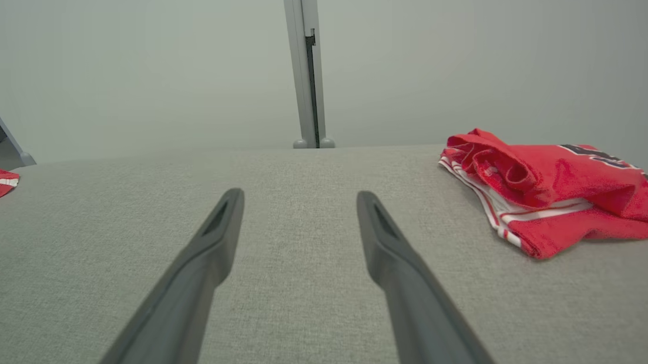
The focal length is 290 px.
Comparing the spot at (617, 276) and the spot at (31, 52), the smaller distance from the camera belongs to the spot at (617, 276).
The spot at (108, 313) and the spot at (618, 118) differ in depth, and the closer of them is the spot at (108, 313).
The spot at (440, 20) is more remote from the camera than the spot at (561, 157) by 29 cm.
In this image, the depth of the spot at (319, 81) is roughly 67 cm.
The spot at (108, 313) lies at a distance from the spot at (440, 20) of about 69 cm.
